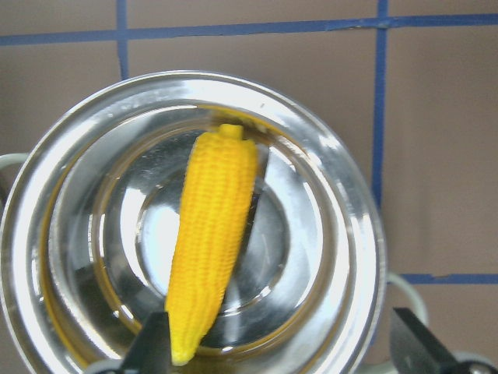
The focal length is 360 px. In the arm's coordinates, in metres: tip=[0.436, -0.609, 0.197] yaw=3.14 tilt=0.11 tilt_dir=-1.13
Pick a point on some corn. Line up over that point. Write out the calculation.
Corn: at (220, 177)
Where the gripper would land: (274, 252)
Error right in the picture ≈ -0.039 m
Error up in the picture ≈ 0.066 m
Picture right, in the arm's axes = (cos(yaw), sin(yaw)) = (cos(3.14), sin(3.14)) = (-1.000, 0.002)
Picture up, in the arm's axes = (-sin(yaw), cos(yaw)) = (-0.002, -1.000)
Move = error right · picture right + error up · picture up = -0.039 · (-1.000, 0.002) + 0.066 · (-0.002, -1.000) = (0.039, -0.066) m
Target = tip + move = (0.436, -0.609) + (0.039, -0.066) = (0.475, -0.675) m
Length of the move = √(0.039² + (-0.066)²) = 0.077 m
Lined up already (within 0.02 m)? 0.077 ≥ 0.02, so no
